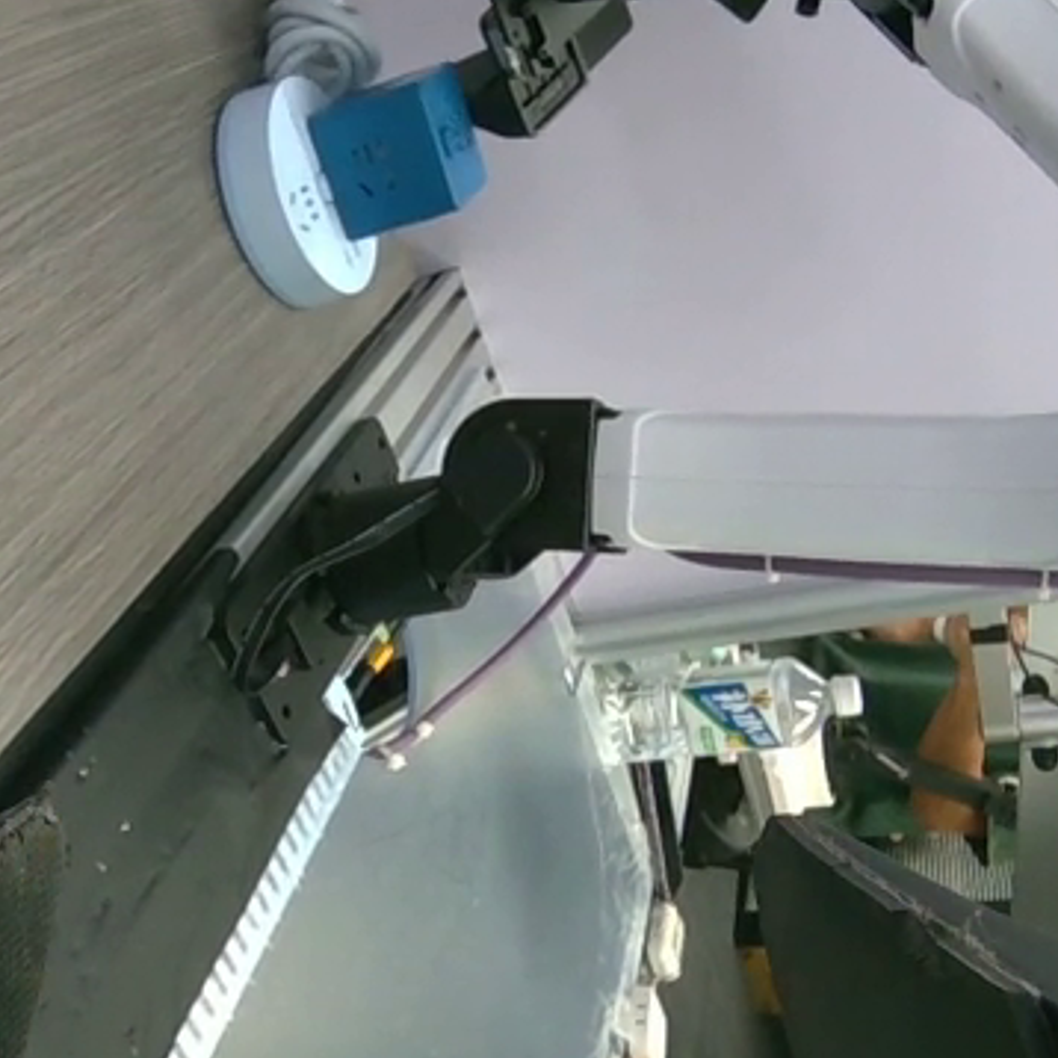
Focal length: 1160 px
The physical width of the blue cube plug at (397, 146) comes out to 7.6 cm.
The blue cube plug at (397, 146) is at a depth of 53.8 cm.
